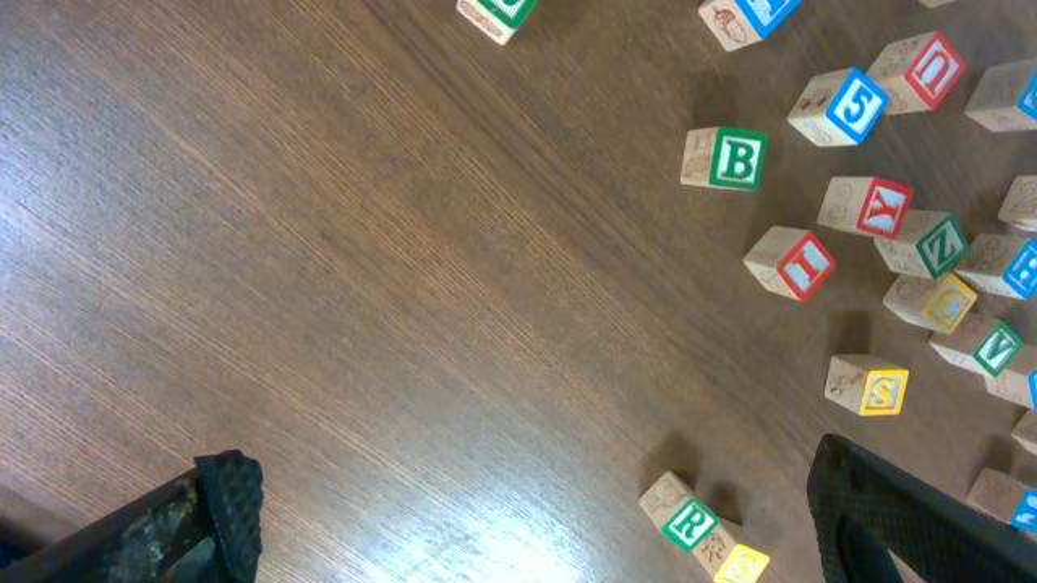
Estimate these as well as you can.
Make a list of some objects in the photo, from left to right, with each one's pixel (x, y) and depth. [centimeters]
wooden letter block: [673, 507], 32.7 cm
wooden letter block: [713, 157], 27.3 cm
wooden letter block: [789, 263], 29.6 cm
wooden letter block: [843, 107], 28.1 cm
wooden letter block: [856, 206], 30.2 cm
wooden letter block: [862, 384], 33.0 cm
wooden letter block: [919, 72], 28.6 cm
wooden letter block: [929, 243], 31.3 cm
wooden letter block: [942, 305], 32.6 cm
wooden letter block: [981, 344], 33.9 cm
wooden letter block: [995, 264], 33.6 cm
wooden letter block: [1000, 496], 39.0 cm

